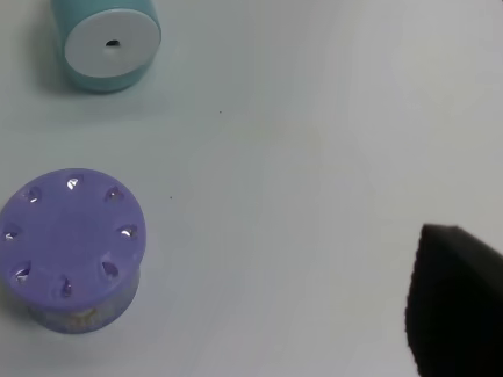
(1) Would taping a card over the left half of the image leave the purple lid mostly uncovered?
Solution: no
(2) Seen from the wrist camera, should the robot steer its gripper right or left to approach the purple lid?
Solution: left
